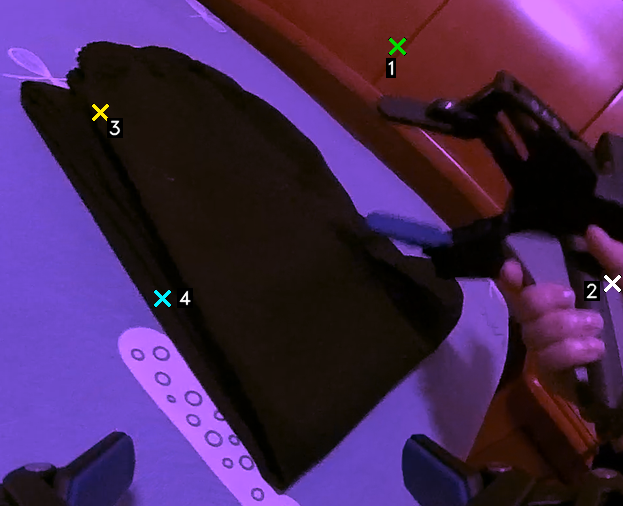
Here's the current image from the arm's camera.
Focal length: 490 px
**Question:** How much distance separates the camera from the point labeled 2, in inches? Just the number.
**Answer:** 8.5

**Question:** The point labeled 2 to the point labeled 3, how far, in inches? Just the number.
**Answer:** 11.9

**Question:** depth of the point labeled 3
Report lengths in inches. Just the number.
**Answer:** 10.6

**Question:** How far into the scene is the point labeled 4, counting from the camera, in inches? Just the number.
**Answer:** 9.2

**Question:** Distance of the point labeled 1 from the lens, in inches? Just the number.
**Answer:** 24.7

